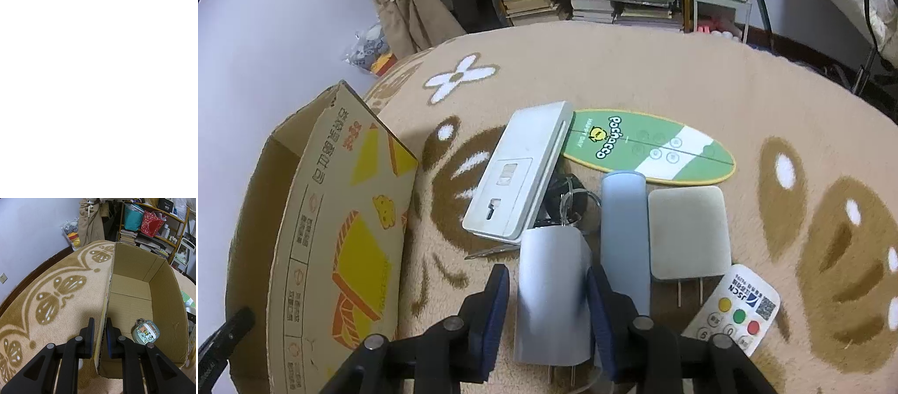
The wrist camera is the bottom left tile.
Operator: What distance is the cluttered shelf located at (154,228) from the camera at?
A) 23.1 in
B) 46.3 in
Robot: A) 23.1 in
Operator: closest to cam between the open cardboard box located at (131,270) and the point at (137,319)?
A) the point at (137,319)
B) the open cardboard box located at (131,270)
Robot: A) the point at (137,319)
Operator: Is it the point at (139,282) or the point at (86,261) that's closer to the camera?
A) the point at (139,282)
B) the point at (86,261)
Robot: A) the point at (139,282)
Operator: what depth is the point at (69,264) at
A) 13.5 in
B) 6.7 in
Robot: A) 13.5 in
Operator: what depth is the point at (93,287) at
A) 10.8 in
B) 6.5 in
Robot: A) 10.8 in
